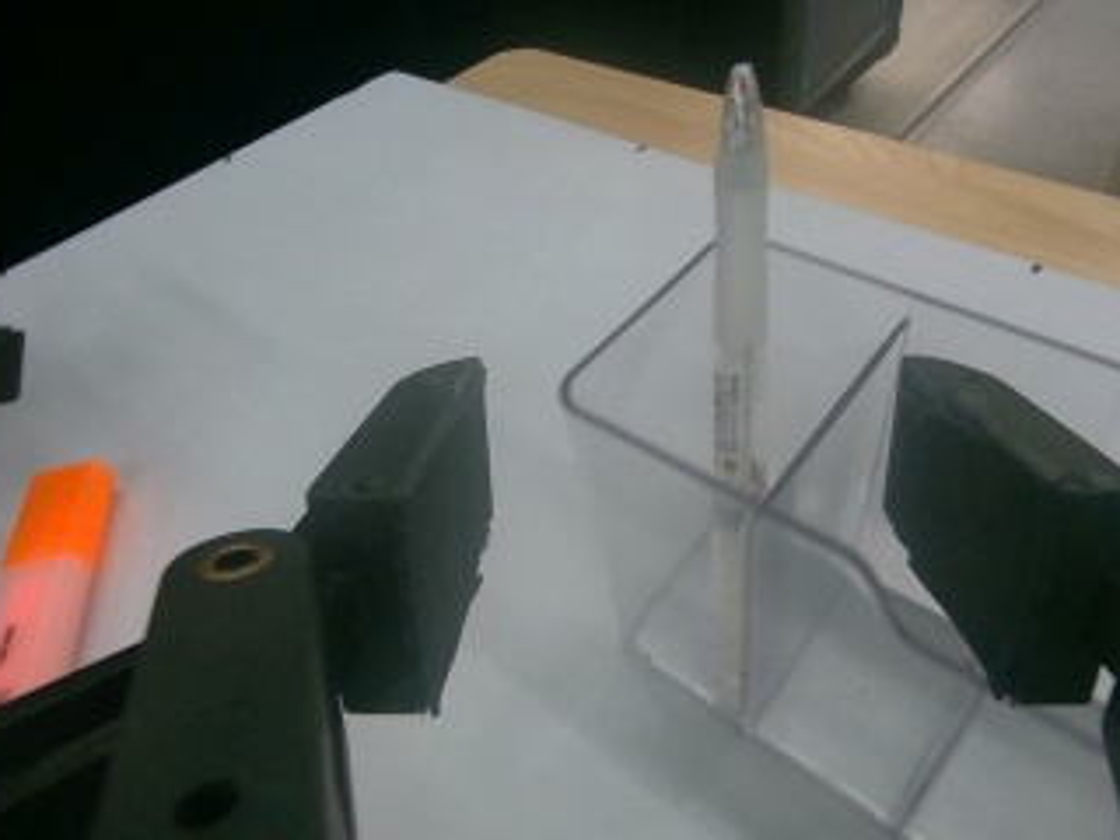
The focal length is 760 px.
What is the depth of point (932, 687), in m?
0.122
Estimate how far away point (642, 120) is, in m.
0.456
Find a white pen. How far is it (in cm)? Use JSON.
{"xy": [743, 183], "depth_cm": 15.3}
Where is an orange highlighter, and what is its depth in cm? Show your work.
Pixel: (50, 561)
Edge pixels: (0, 581), (87, 608)
Size in pixels = sqrt((87 - 0)**2 + (608 - 581)**2) = 91 px
Actual size ~ 2.6 cm
Distance = focal length * actual size / size in pixels = 760 * 2.6 / 91 = 21.7 cm
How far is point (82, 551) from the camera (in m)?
0.234
